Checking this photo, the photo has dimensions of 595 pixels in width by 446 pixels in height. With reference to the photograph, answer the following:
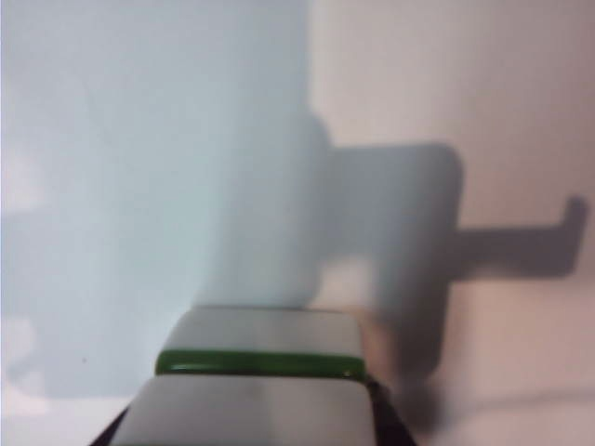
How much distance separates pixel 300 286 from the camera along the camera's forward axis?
0.353 feet

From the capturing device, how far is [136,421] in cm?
7.2

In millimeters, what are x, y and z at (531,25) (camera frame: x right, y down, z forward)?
(48, -42, 89)

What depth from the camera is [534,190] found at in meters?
0.102

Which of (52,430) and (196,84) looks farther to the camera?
(52,430)

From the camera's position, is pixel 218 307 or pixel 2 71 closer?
pixel 2 71

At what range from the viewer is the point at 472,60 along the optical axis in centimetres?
9.1

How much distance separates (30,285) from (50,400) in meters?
0.035

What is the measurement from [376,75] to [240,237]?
48 mm

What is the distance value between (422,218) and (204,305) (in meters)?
0.059

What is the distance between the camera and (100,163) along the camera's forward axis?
0.310 ft

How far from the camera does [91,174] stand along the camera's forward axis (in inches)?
3.75

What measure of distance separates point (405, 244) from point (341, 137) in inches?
1.25

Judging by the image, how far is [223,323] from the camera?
9.6 cm

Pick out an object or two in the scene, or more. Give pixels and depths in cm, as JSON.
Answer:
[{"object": "tile", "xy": [259, 367], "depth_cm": 8.4}]

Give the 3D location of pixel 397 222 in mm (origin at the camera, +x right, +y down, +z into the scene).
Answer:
(22, 0, 103)

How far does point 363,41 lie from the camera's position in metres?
0.089
